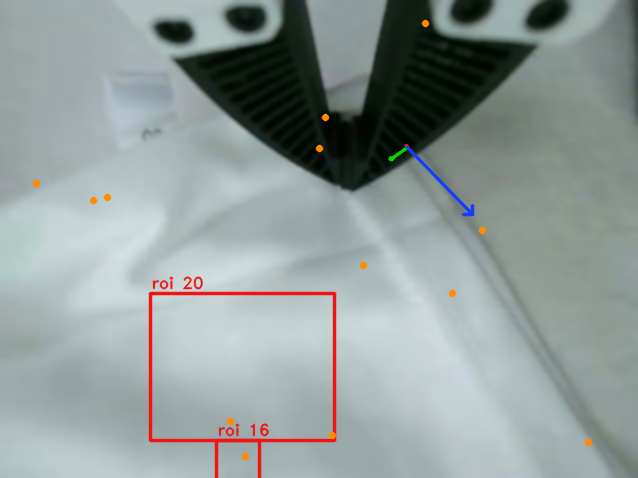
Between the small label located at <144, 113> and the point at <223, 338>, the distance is 2.6 inches.
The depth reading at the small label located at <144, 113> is 5.0 inches.
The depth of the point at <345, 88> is 5.2 inches.
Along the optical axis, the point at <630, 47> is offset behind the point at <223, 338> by 1.2 inches.
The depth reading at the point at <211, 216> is 5.0 inches.
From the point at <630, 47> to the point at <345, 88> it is 3.7 inches.
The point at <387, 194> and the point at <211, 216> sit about 2.0 inches from each other.
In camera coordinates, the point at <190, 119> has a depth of 5.0 inches.
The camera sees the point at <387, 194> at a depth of 5.0 inches.
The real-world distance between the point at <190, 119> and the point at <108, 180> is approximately 1.1 inches.
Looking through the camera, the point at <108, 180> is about 4.8 inches away.
